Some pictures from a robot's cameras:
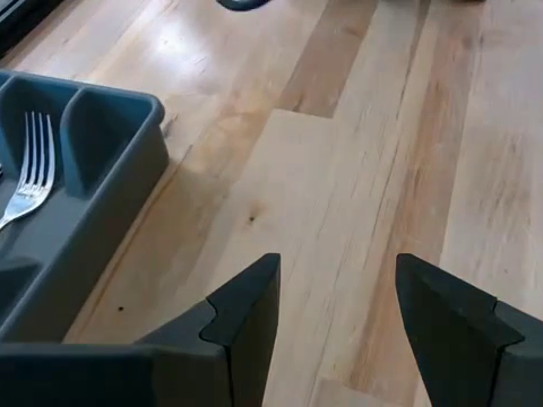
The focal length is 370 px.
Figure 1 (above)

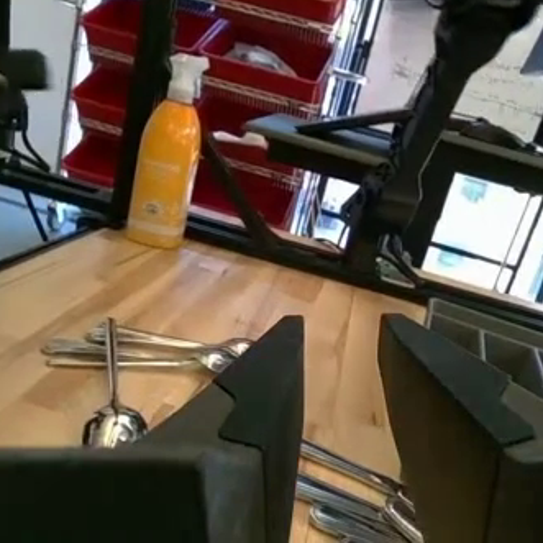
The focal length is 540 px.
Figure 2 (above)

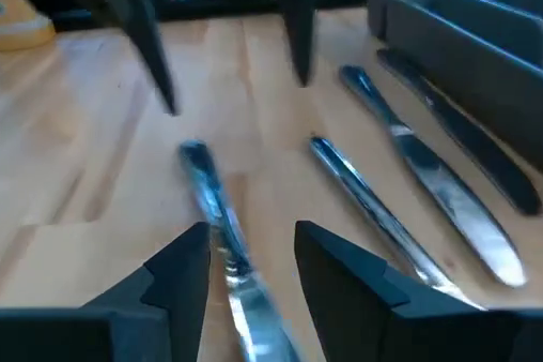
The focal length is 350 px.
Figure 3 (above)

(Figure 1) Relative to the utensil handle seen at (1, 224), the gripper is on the right.
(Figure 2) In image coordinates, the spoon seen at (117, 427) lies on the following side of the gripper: left.
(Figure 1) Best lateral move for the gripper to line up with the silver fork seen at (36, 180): left.
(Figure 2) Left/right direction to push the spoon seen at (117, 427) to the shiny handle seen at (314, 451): right.
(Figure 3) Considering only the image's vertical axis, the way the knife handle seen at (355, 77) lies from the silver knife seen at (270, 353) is up.
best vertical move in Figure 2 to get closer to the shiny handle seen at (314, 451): down
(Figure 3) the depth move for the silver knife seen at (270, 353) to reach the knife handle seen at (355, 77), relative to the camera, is farther
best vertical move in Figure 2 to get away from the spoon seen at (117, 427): up
